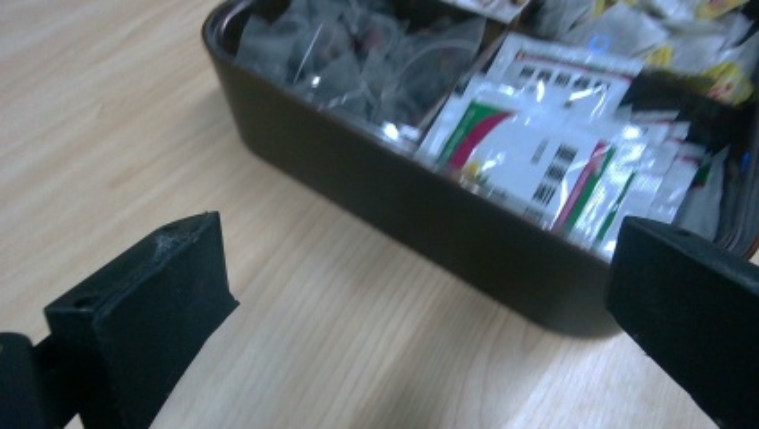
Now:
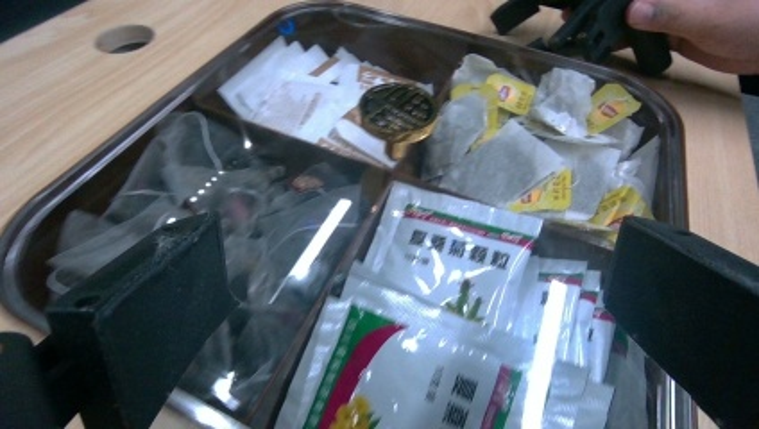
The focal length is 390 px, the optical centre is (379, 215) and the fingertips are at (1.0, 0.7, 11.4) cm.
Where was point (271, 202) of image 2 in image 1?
[401, 40]
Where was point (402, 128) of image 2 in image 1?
out of view
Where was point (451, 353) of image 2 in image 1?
[557, 130]
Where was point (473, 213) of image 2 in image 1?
[579, 57]
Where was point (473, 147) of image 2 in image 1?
[580, 19]
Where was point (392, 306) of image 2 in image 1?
[508, 101]
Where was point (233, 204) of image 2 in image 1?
[374, 30]
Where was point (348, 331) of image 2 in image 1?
[467, 118]
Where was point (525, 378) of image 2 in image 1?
[618, 152]
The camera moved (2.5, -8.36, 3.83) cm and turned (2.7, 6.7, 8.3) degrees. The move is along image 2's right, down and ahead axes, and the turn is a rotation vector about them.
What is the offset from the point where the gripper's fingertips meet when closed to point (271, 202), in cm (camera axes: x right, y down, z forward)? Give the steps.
Same point in image 1: (401, 40)
Lens distortion: small
Corrected for the turn = (401, 40) rotated by (-2.7, -6.7, -8.3) degrees = (332, 63)
Shift in y = 63 - 202 = -139 px
Pixels from centre = 63 - 215 = -152 px
Depth = (focal length · move down - pixels from centre · move ahead) / shift = (390 · (-8.36) - (-152) · 3.83) / (-139) = (-3260.4 - (-582.16)) / (-139) = -2678.24 / (-139) = 19.3 cm
Right of the camera = (x - centre x) · depth / focal length = (271 - 379) · 19.3 / 390 = -5.3 cm
Down from the camera = (y - centre y) · depth / focal length = (202 - 215) · 19.3 / 390 = -0.6 cm
From the fingertips = (right, down, depth) - fingertips = (-5.3, -0.6, 19.3) - (1.0, 0.7, 11.4) = (-6.3, -1.3, 7.9) cm
Between the fingers? no
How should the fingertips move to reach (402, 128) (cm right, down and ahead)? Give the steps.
Same point in image 1: out of view, so can't triangulate
Depth by eye ≈ 15.0 cm
Right of the camera = (x - centre x) · depth / focal length = (402 - 379) · 15.0 / 390 = 0.9 cm
Down from the camera = (y - centre y) · depth / focal length = (128 - 215) · 15.0 / 390 = -3.3 cm
From the fingertips = (right, down, depth) - fingertips = (0.9, -3.3, 15.0) - (1.0, 0.7, 11.4) = (-0.1, -4.0, 3.6) cm
Between the fingers? no
